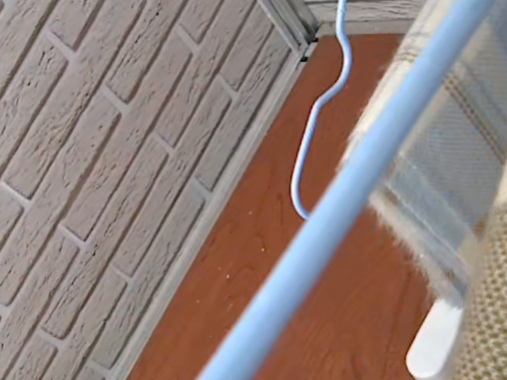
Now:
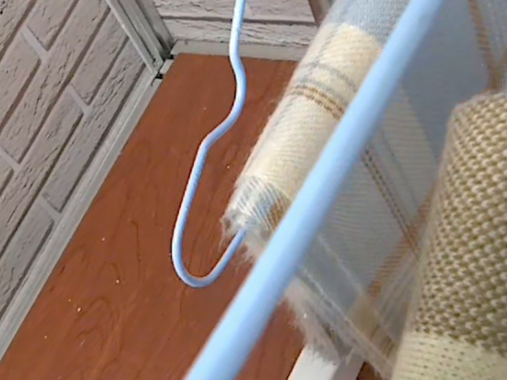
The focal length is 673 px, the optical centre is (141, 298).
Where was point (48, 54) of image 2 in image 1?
[199, 47]
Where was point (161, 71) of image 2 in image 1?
[306, 54]
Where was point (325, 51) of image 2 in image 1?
[426, 22]
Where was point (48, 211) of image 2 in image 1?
[200, 190]
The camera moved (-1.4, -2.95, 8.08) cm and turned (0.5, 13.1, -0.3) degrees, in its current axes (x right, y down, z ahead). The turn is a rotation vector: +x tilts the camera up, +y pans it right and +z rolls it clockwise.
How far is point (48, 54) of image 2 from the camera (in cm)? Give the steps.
Same point in image 1: (199, 47)
Lens distortion: small, but non-square pixels can throw off triangulation
Depth ~ 77.6 cm
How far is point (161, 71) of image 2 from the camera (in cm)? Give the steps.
Same point in image 1: (306, 54)
Lens distortion: small, but non-square pixels can throw off triangulation
Depth ~ 86.3 cm
